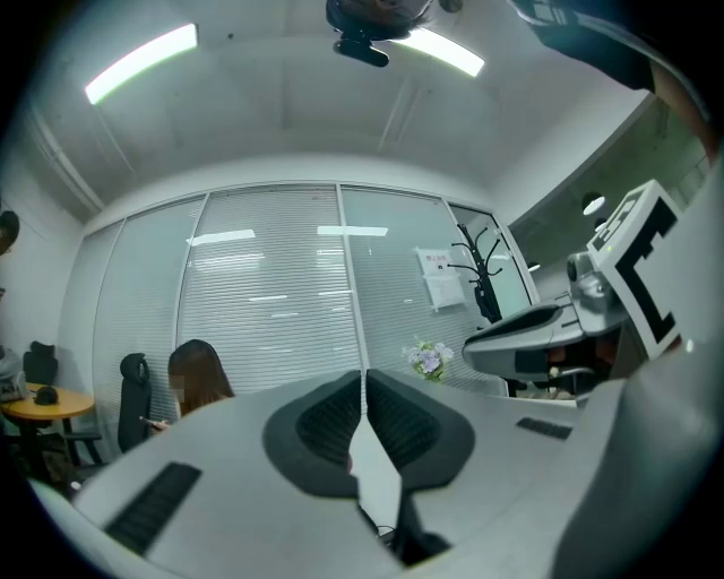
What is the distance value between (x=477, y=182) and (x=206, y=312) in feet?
10.478

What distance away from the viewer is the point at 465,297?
1153mm

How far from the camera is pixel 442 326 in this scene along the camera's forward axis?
40.71 inches

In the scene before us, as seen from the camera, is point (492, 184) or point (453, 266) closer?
point (453, 266)

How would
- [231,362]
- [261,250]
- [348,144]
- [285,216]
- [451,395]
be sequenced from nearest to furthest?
[451,395]
[231,362]
[261,250]
[285,216]
[348,144]

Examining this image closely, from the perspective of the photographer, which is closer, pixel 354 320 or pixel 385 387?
pixel 385 387

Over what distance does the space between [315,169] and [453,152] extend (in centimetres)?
198.2

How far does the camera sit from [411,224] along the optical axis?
1.261m

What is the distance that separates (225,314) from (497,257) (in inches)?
91.79

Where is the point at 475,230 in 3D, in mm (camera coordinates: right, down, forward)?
(1204, -619, 1549)

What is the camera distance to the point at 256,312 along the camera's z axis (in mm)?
807

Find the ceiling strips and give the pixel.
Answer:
(140, 63)

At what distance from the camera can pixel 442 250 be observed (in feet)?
4.060

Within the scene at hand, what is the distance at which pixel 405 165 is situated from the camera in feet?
5.050

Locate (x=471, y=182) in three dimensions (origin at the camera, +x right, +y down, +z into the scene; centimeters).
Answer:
(146.6, -142.3, 182.9)

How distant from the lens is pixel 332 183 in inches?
46.90

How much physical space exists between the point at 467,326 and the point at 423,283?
0.453m

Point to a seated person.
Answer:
[194,380]

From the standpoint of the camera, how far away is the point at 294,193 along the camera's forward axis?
44.14 inches
